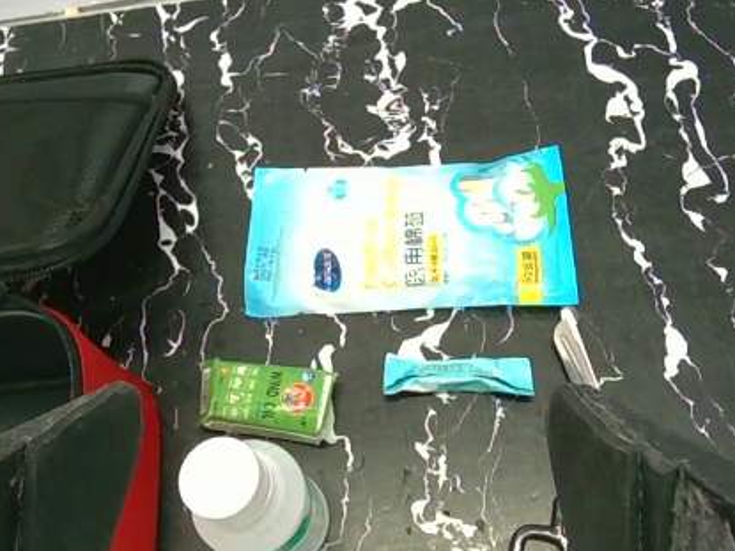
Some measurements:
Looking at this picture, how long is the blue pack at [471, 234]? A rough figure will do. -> It measures roughly 18 centimetres.
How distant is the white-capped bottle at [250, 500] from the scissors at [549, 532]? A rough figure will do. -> They're about 15 centimetres apart.
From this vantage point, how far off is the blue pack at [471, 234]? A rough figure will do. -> About 37 centimetres.
